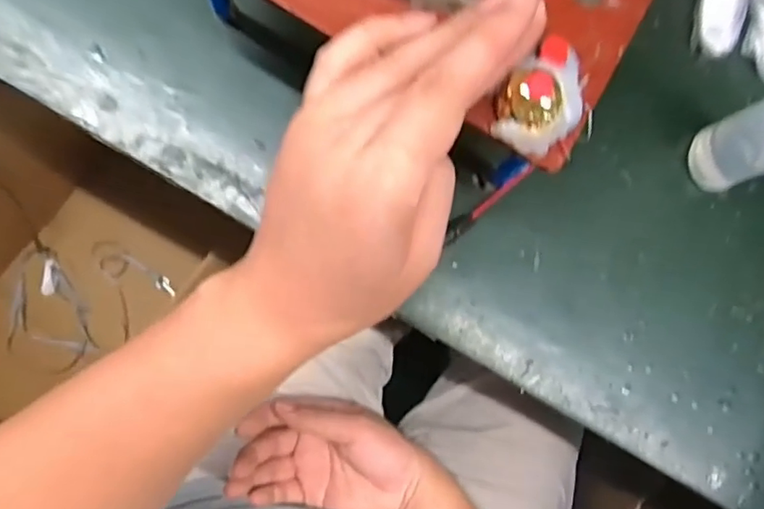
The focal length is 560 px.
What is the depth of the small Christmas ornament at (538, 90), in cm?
23.1
